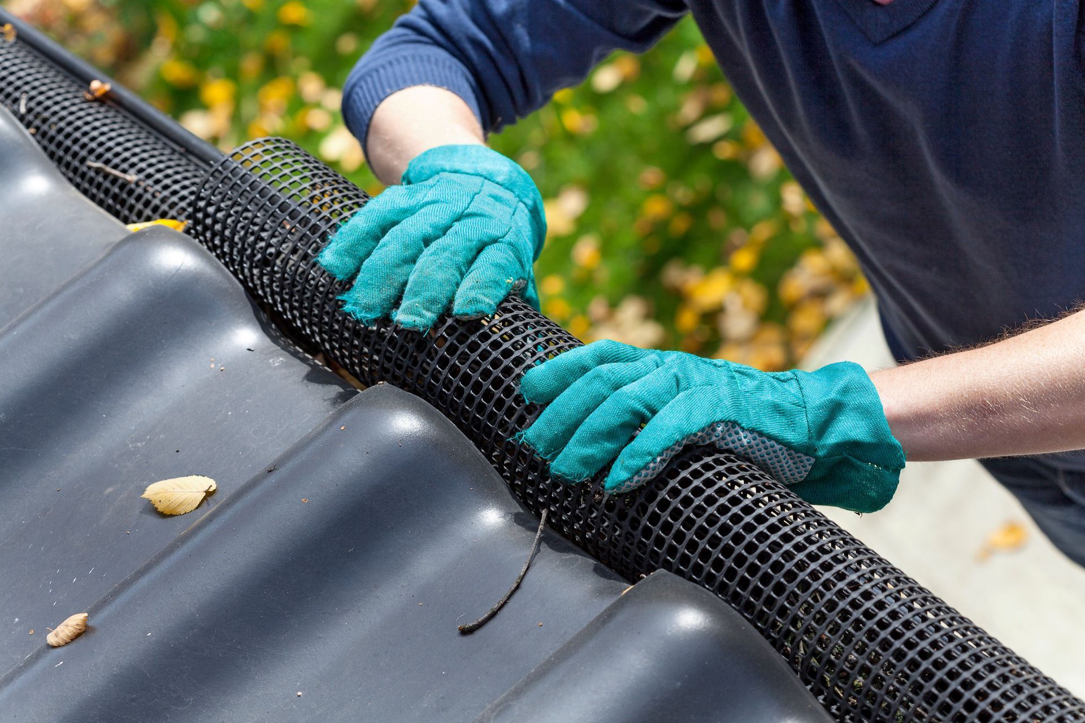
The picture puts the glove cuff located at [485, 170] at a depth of 81.4 centimeters.
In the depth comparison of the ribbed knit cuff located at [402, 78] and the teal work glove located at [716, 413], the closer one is the teal work glove.
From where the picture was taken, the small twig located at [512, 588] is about 64.6 centimeters away.
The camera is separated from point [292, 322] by 77.7 centimeters.
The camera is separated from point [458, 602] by 64.8 centimeters.
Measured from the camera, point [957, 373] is 71.4 centimeters away.
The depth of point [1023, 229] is 80.0 centimeters.
